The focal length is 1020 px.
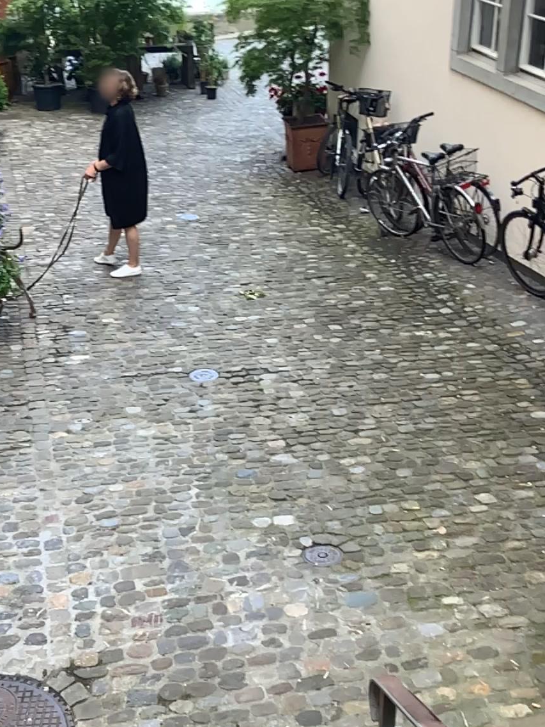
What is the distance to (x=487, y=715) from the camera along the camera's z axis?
11.9 ft

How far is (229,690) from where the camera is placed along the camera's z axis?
3.77 metres

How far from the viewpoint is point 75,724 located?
3627mm

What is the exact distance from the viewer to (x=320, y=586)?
14.3 feet

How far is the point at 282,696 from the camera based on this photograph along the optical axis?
3750 mm

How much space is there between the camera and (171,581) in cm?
440

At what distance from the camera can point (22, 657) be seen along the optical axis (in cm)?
395

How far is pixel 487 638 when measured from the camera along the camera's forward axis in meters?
4.02

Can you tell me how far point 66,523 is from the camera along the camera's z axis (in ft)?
15.8
